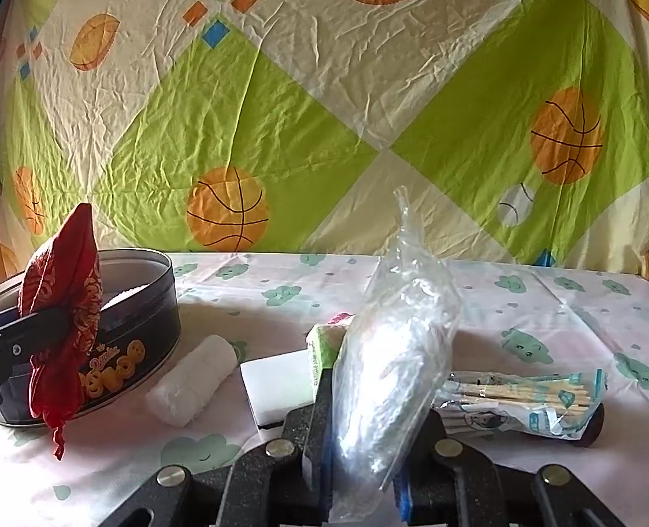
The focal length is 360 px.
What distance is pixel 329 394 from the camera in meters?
0.097

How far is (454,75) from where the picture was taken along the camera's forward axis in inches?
16.95

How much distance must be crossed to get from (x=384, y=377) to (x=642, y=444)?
8.66 inches

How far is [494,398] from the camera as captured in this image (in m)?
0.156

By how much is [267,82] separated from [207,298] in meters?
0.319

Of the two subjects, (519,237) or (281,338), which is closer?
(281,338)

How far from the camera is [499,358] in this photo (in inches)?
10.37

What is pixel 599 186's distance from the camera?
1.422 feet

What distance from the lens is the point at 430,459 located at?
0.229 feet

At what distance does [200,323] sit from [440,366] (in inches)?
12.81

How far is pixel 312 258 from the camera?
0.552 m

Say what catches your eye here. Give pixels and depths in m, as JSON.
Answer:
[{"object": "pouch", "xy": [71, 266], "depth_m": 0.146}, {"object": "white sponge block", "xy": [278, 385], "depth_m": 0.207}, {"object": "cloud-print tablecloth", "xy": [644, 352], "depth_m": 0.233}, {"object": "white rolled cloth", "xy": [193, 379], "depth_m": 0.219}, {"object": "tin", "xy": [134, 345], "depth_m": 0.245}]

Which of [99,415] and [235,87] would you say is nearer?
[99,415]

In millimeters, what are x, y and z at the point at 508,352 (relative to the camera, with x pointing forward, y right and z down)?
(271, 158, 76)

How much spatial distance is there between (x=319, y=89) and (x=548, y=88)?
348mm

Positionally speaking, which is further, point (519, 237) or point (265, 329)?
point (519, 237)

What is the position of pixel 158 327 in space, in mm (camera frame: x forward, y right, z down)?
(276, -143, 52)

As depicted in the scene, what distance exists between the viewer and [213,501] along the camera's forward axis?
61mm
